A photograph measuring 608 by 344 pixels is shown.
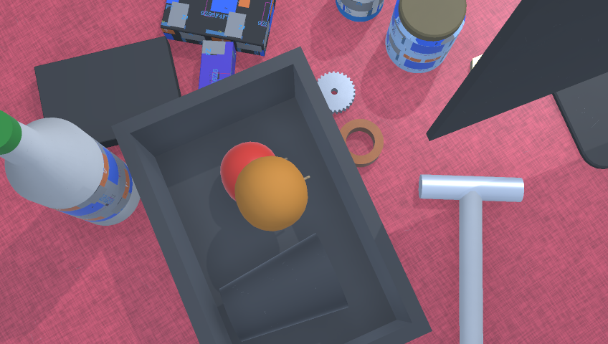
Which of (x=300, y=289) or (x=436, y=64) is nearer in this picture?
(x=300, y=289)

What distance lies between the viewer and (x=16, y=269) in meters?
0.793

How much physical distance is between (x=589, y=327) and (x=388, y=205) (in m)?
0.252

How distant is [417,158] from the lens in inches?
32.00

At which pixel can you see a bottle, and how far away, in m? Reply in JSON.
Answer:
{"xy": [67, 170], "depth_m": 0.598}

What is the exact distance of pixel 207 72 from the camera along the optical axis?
0.791m

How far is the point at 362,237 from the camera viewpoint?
2.506ft

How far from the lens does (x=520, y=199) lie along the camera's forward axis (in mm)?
784

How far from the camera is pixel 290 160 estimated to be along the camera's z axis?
810 mm

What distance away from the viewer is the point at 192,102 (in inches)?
27.60

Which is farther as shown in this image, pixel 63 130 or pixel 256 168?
pixel 256 168

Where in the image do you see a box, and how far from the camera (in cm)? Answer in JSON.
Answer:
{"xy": [108, 86], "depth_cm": 80.0}

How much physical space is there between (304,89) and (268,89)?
0.058m

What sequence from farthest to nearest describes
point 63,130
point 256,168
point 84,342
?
point 84,342, point 256,168, point 63,130

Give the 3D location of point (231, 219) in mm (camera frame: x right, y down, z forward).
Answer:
(-80, 53, 798)

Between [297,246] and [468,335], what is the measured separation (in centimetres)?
20.3

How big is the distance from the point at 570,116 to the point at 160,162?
0.463 metres

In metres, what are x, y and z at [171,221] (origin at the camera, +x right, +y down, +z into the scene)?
(-0.132, 0.049, 0.714)

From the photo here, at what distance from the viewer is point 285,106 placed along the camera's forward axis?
82.1 cm
